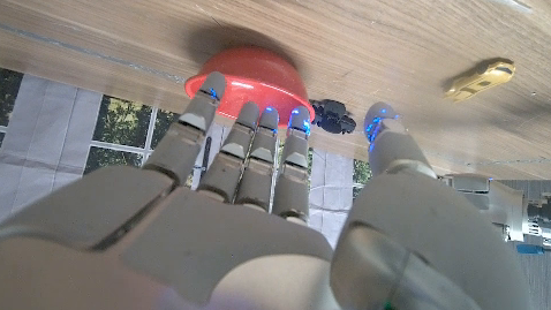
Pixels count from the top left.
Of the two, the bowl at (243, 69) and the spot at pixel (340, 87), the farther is the spot at pixel (340, 87).
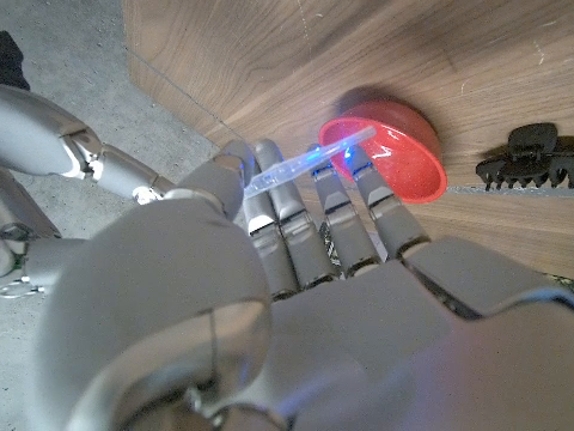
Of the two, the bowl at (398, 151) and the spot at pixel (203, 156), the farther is the spot at pixel (203, 156).
